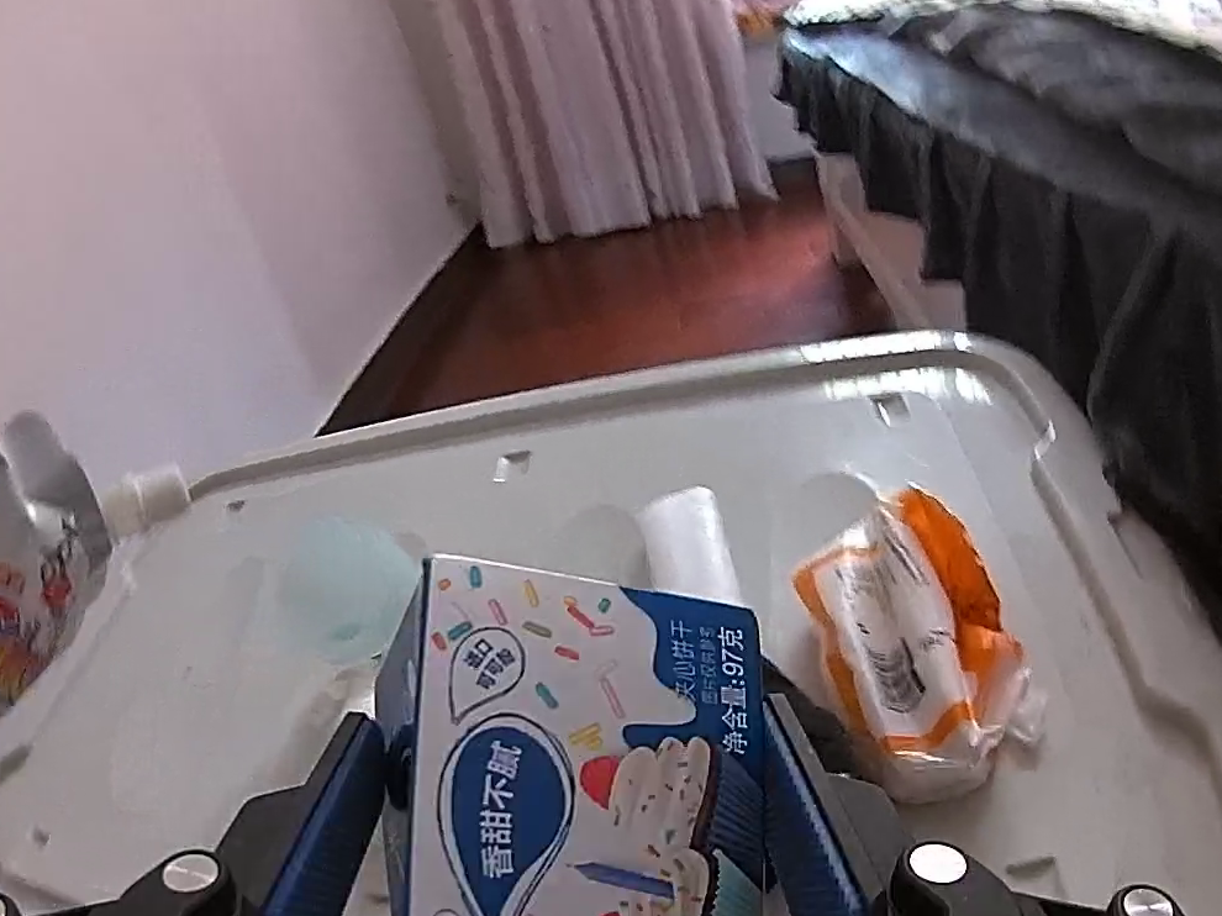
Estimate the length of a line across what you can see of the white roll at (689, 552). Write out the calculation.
Actual size ≈ 3.8 cm
Endpoints: (647, 563), (727, 543)
Size in pixels = √((727 − 647)² + (563 − 543)²) = 82 px
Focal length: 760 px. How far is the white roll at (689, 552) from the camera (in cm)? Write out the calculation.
Distance = focal length × actual size / size in pixels = 760 × 3.8 / 82 = 35.2 cm
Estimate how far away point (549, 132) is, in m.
1.842
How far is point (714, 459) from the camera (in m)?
0.414
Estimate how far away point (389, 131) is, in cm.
163.4
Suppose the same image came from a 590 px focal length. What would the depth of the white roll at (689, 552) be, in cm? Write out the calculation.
Distance = focal length × actual size / size in pixels = 590 × 3.8 / 82 = 27.3 cm
